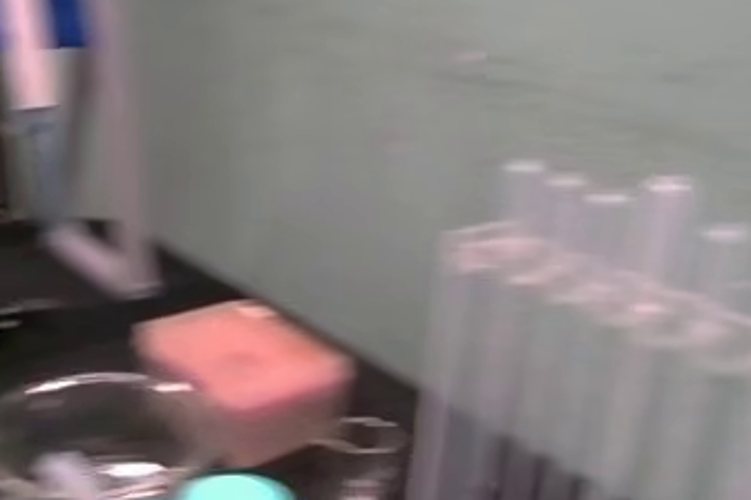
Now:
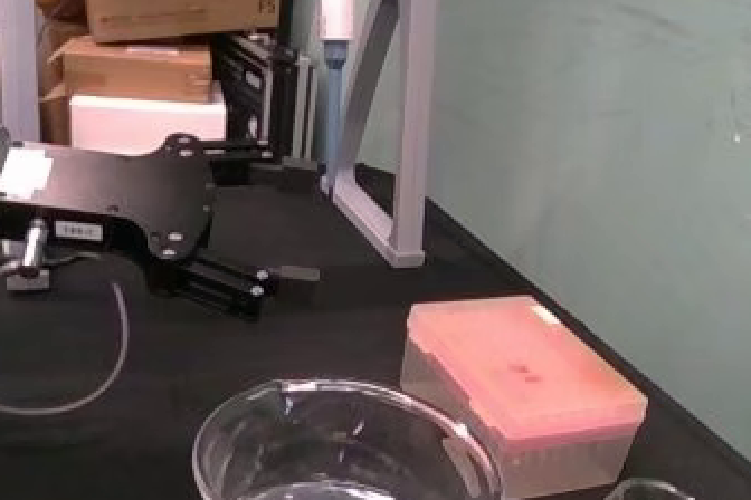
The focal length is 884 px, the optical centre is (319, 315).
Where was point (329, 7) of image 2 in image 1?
[28, 80]
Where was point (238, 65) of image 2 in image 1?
out of view
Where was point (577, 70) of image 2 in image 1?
[266, 108]
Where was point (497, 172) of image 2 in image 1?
[216, 209]
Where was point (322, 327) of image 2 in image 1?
[71, 361]
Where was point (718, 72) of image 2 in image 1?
[376, 96]
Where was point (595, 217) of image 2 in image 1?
[305, 233]
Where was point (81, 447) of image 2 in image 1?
out of view
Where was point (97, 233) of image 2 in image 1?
out of view
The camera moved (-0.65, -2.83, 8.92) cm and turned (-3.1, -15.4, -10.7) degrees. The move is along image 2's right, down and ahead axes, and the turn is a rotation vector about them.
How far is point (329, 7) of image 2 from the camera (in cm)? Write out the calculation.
In image 1: (28, 80)
Lens distortion: small
Without the rotation = (28, 80) rotated by (3.1, 15.4, 10.7) degrees = (322, 12)
Shift in x = 322 - 329 = -7 px, too small to triangulate
Depth ≈ 59.2 cm
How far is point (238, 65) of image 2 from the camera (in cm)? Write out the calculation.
In image 1: out of view, so can't triangulate
Depth ≈ 186.1 cm
